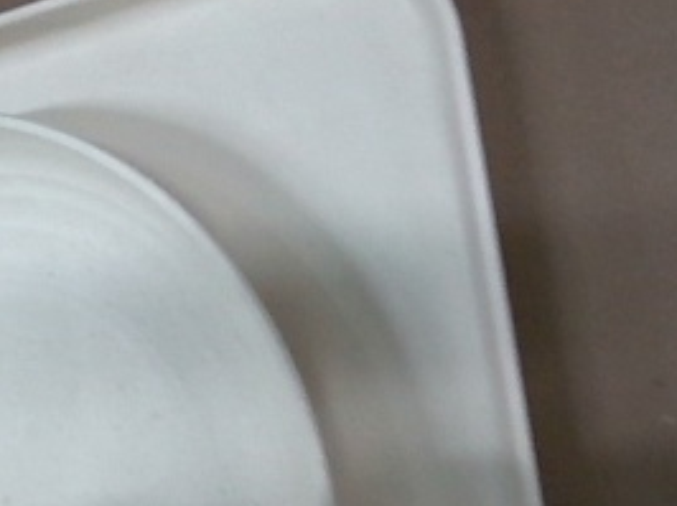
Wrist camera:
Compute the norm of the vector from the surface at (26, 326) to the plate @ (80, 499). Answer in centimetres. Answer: 4.7
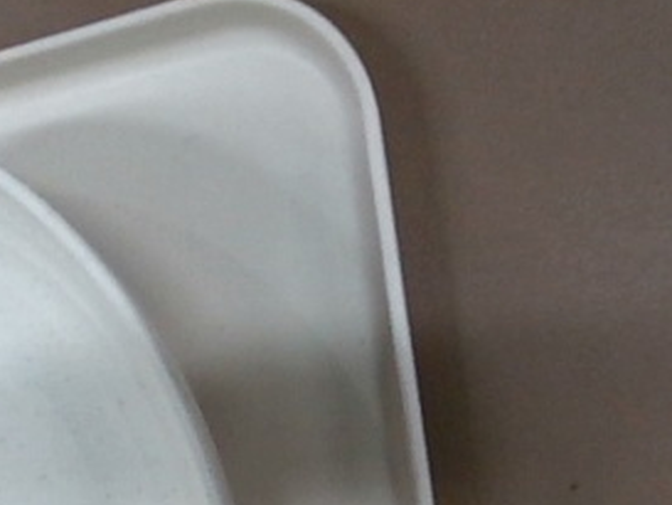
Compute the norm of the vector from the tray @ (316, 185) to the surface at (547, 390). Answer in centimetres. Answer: 6.3
